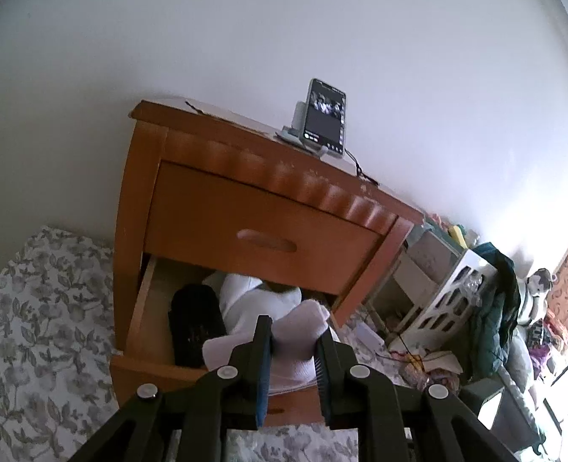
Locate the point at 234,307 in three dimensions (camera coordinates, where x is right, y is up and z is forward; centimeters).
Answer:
(-7.8, -11.9, 39.0)

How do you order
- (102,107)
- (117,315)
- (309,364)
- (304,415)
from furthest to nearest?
(102,107) → (117,315) → (304,415) → (309,364)

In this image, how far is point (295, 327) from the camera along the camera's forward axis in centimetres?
10.3

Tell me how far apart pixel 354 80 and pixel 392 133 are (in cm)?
21.2

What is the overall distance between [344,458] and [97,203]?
0.966 meters

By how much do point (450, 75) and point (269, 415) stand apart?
1.086 m

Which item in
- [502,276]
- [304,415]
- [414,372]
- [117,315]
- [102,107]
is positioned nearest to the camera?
[304,415]

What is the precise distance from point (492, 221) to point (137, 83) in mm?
1586

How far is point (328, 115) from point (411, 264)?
0.733 m

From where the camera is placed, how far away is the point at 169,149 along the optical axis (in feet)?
0.975

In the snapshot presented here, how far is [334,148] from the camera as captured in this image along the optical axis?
387 mm

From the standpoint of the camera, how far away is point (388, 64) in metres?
0.623

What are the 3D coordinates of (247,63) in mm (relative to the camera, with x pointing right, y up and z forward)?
(-95, 440, 572)

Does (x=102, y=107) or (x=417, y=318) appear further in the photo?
(x=417, y=318)

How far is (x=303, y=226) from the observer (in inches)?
15.93

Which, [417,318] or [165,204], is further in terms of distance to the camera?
[417,318]

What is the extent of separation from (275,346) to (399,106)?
82.7 centimetres

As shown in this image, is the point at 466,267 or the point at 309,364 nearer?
the point at 309,364

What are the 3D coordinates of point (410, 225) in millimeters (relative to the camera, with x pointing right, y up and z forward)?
(232, 15, 438)

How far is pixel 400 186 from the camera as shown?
2.752 ft

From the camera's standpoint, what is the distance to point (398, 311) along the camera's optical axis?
110.6cm

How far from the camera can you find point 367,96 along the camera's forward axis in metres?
0.669

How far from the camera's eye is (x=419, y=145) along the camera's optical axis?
0.773 m
